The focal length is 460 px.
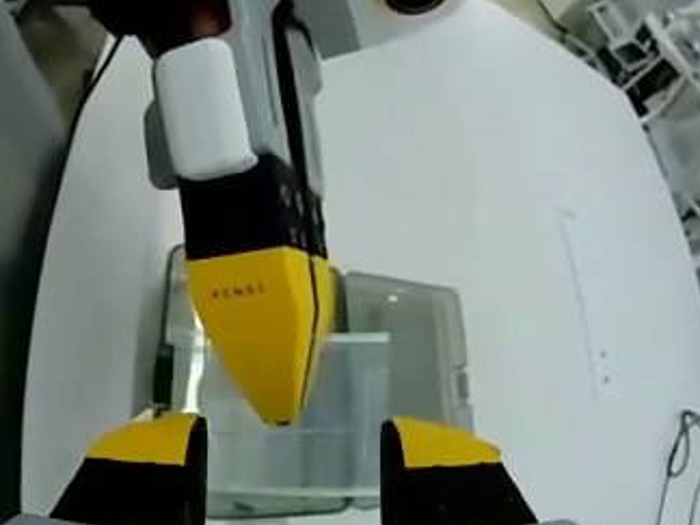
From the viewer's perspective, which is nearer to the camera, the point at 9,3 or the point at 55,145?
the point at 55,145

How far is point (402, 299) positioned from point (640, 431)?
460mm

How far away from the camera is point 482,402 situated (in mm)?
388

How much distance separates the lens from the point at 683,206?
1728 millimetres

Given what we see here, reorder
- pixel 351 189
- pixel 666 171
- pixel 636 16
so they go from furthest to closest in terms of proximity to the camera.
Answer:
pixel 636 16, pixel 666 171, pixel 351 189

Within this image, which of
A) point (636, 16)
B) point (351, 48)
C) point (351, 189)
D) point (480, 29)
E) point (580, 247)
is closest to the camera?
point (351, 48)

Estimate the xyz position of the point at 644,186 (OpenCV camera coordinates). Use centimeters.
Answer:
(64.1, -14.3, 82.8)

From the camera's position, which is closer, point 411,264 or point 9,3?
point 411,264

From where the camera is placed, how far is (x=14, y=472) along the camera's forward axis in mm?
202

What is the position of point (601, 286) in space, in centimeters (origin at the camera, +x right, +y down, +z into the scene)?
(35.1, 4.0, 56.8)

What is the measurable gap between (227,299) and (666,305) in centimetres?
84.4

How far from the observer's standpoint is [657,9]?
3432 mm

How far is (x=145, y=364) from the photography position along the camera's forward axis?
262 mm

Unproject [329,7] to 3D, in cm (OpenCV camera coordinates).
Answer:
(-0.5, -8.2, 13.1)

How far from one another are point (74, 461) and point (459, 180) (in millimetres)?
437

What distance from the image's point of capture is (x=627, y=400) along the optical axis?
52.0 centimetres

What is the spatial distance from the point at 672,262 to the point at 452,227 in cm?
66.3

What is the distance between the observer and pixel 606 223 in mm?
645

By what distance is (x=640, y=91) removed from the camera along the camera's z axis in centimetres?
297.0

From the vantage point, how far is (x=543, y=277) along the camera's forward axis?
499 mm

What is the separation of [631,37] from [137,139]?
11.537 ft

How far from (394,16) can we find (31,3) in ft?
3.283

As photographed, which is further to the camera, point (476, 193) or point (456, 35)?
point (456, 35)
